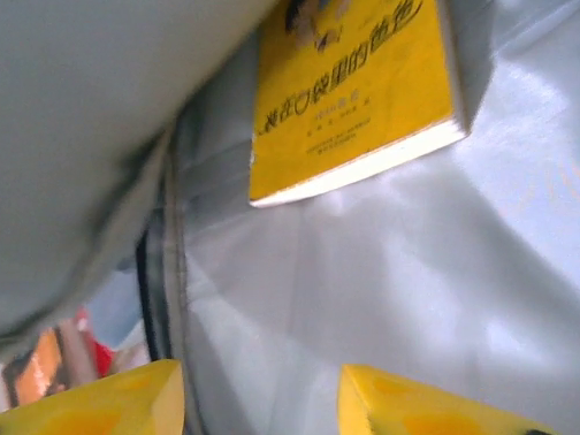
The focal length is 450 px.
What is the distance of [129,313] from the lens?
33.8cm

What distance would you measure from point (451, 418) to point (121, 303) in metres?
0.317

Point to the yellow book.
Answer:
[357, 59]

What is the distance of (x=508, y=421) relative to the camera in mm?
69

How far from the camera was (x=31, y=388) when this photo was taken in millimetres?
450

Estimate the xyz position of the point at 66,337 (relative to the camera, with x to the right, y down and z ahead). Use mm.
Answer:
(-215, 115, 420)

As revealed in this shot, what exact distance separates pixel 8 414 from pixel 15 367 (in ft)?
1.696

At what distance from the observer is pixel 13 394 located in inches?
18.78

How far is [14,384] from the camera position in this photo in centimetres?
48.0

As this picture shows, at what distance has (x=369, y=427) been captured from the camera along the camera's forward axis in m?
0.070

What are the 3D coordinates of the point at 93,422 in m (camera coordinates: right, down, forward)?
(-0.031, 0.032, 0.069)

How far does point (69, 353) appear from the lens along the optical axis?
41.0 centimetres

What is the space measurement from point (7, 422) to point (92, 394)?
0.013 m

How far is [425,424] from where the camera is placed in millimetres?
73
